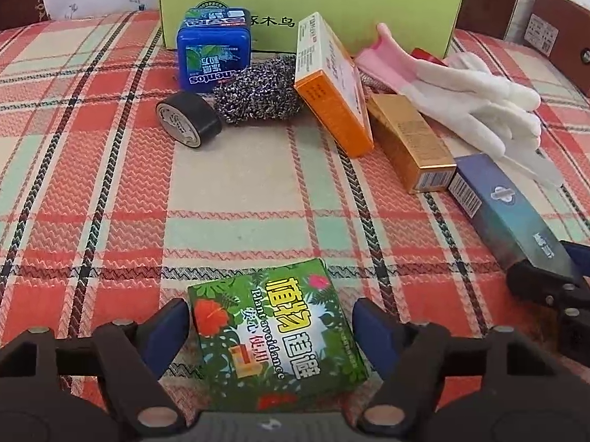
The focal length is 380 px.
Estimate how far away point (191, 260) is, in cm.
19.0
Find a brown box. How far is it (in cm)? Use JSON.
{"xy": [414, 150], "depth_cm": 22.9}
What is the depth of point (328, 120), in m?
0.229
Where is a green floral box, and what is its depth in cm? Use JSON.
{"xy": [274, 331], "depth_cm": 13.9}
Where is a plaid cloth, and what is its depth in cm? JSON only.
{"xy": [38, 196], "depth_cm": 20.9}
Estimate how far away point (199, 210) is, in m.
0.212
